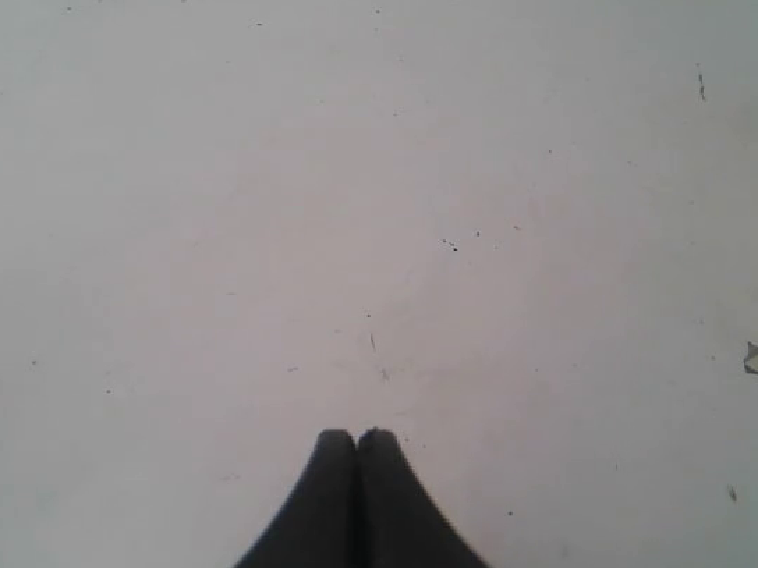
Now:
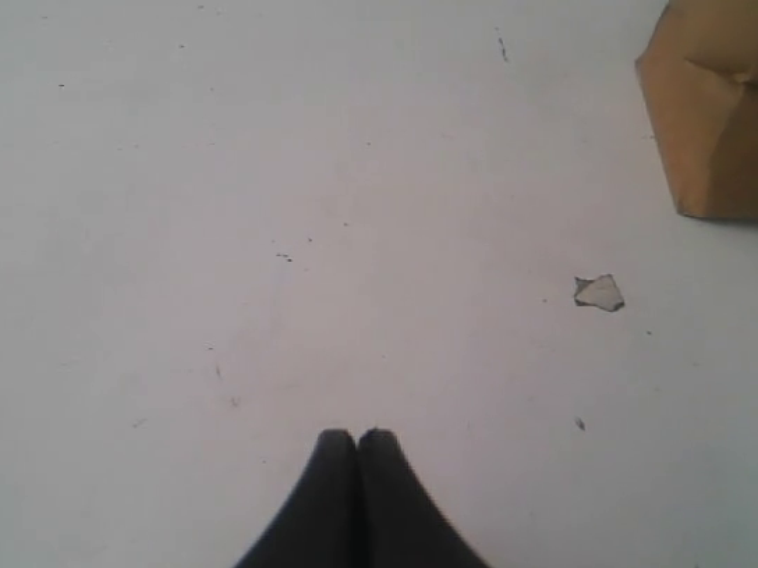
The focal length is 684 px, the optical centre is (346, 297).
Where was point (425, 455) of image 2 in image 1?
[567, 482]
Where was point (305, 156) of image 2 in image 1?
[484, 150]
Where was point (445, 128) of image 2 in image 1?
[630, 155]
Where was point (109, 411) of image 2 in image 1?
[263, 352]
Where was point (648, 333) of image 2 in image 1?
out of view
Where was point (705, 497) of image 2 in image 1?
out of view
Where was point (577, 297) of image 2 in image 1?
[747, 362]
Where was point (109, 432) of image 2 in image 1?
[261, 372]
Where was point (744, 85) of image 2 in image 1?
out of view
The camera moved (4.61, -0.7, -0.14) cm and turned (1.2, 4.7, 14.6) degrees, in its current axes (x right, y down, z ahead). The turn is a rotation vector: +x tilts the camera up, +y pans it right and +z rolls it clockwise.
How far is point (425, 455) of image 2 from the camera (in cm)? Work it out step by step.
Same point in image 1: (567, 482)
Lens distortion: small
Without the rotation = (567, 482) rotated by (-1.2, -4.7, -14.6) degrees = (548, 439)
Shift in x = 548 − 425 = 123 px
Pixels from centre = 548 − 346 = 202 px
Depth = (focal length × move right − pixels from centre × move ahead) / shift = (684 × 4.61 − 202 × (-0.14)) / 123 = (3153.24 − (-28.28)) / 123 = 3181.52 / 123 = 25.9 cm
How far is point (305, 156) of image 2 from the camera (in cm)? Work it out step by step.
Same point in image 1: (484, 150)
Lens distortion: small
Without the rotation = (484, 150) rotated by (-1.2, -4.7, -14.6) degrees = (388, 144)
Shift in x = 388 − 305 = 83 px
Pixels from centre = 388 − 346 = 42 px
Depth = (focal length × move right − pixels from centre × move ahead) / shift = (684 × 4.61 − 42 × (-0.14)) / 83 = (3153.24 − (-5.88)) / 83 = 3159.12 / 83 = 38.1 cm
